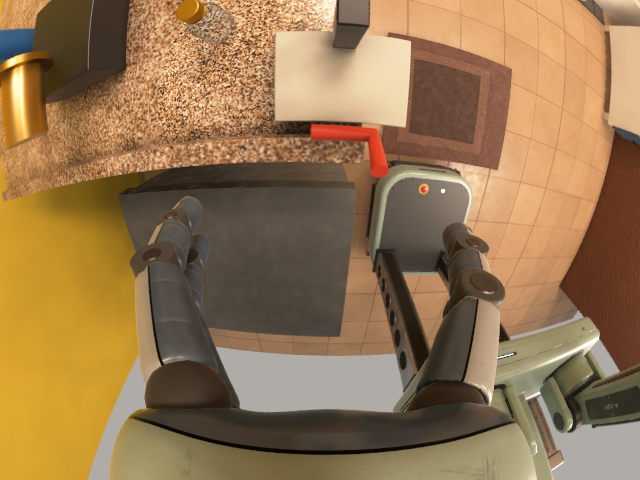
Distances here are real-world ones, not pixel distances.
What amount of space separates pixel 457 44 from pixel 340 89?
1247 millimetres

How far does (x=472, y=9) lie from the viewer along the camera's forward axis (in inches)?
27.57

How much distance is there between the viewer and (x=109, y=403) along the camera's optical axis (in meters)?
0.771

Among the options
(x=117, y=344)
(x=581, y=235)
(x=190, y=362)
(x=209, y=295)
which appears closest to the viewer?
(x=190, y=362)

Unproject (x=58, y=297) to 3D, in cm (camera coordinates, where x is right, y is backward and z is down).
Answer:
(-112.9, -60.6, 24.8)

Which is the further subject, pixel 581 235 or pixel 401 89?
pixel 581 235

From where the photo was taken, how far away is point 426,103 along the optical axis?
3.284 ft

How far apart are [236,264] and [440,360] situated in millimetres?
723

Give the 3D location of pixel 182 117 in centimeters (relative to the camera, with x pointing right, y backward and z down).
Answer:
(-18.6, -26.9, -16.6)

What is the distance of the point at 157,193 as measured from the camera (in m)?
0.595

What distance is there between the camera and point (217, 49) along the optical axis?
225mm

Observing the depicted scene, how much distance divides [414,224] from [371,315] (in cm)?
94.5

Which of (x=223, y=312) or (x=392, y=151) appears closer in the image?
(x=223, y=312)

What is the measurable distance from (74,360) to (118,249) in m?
0.660

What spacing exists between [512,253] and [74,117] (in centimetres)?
230.4

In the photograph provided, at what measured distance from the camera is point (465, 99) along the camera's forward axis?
3.171 feet

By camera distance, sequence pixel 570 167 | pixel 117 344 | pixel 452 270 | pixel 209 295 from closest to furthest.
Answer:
pixel 452 270
pixel 209 295
pixel 117 344
pixel 570 167

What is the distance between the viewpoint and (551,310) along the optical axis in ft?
6.251

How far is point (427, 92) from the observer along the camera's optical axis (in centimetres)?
97.1

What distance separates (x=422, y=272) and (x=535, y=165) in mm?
1099

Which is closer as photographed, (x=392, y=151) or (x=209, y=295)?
(x=209, y=295)

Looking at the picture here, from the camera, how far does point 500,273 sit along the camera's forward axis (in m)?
1.581

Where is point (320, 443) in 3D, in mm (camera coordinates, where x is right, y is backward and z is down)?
(0, -25, 27)
